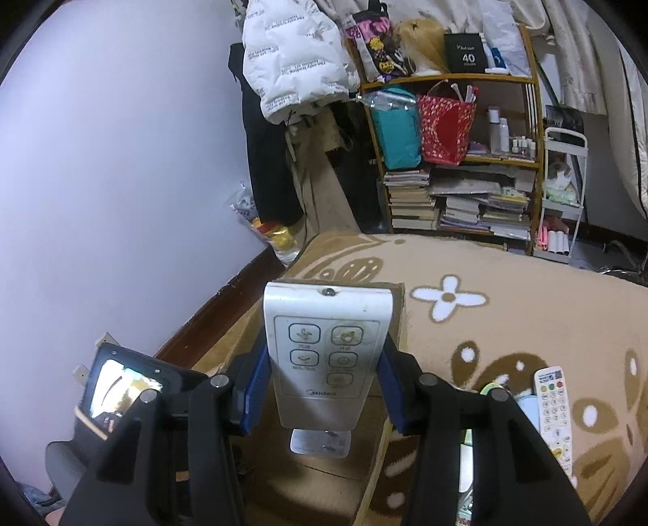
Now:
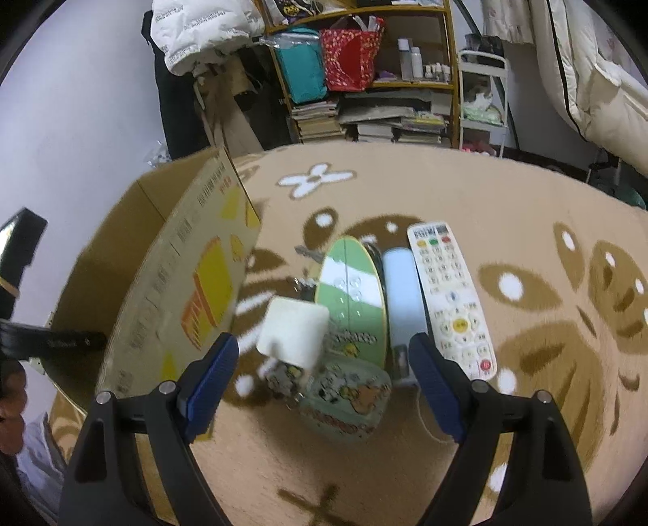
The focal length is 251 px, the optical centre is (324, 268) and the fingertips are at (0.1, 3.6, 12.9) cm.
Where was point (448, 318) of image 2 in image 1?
[552, 448]
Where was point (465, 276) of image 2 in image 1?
[567, 416]
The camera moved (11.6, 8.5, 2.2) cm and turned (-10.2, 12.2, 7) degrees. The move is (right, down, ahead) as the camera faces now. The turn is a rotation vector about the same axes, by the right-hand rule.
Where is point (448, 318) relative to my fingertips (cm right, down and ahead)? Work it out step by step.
In image 1: (552, 448)
Lens distortion: too large to triangulate
Depth: about 15.7 cm
Right of the camera: about 8.7 cm
Down from the camera: about 3.5 cm
From the fingertips = (right, down, depth) - fingertips = (8.7, 3.5, 15.7) - (0.1, 3.6, 12.9) = (8.6, -0.1, 2.8) cm
Between the fingers? no
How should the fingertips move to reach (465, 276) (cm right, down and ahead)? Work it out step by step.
In image 1: (567, 416)
Lens distortion: too large to triangulate
Depth: about 17.1 cm
Right of the camera: about 10.8 cm
Down from the camera: about 0.6 cm
From the fingertips = (right, down, depth) - fingertips = (10.8, 0.6, 17.1) - (0.1, 3.6, 12.9) = (10.7, -3.0, 4.2) cm
Between the fingers? no
